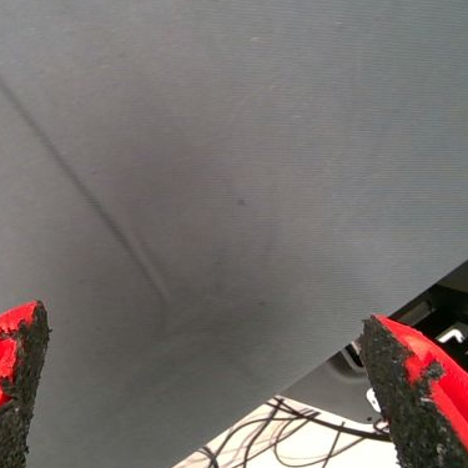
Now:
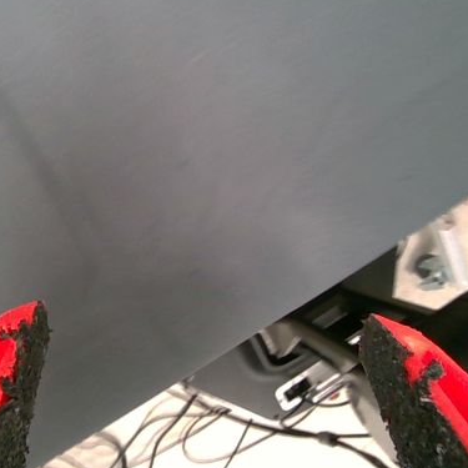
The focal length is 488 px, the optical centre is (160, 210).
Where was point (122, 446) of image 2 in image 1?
[213, 452]
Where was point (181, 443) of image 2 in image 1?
[272, 447]
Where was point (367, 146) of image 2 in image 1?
[427, 163]
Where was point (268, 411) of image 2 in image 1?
[360, 413]
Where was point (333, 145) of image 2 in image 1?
[391, 166]
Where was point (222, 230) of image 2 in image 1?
[285, 261]
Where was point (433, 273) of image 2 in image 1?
out of view
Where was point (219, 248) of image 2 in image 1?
[283, 279]
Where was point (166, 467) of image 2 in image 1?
out of view
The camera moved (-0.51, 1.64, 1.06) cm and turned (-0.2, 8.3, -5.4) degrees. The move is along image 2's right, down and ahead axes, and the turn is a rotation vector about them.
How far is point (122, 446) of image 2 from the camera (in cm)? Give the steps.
Match in image 1: (213, 452)
Lens distortion: small
Corrected for the turn = (213, 452) rotated by (0.2, -8.3, 5.4) degrees = (119, 450)
Parallax in y = 450 - 446 = 4 px, too small to triangulate
Depth by eye: about 125.4 cm
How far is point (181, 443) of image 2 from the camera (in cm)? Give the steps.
Match in image 1: (272, 447)
Lens distortion: small
Corrected for the turn = (272, 447) rotated by (0.2, -8.3, 5.4) degrees = (177, 446)
Parallax in x = 177 - 181 = -4 px, too small to triangulate
Depth by eye: about 130.5 cm
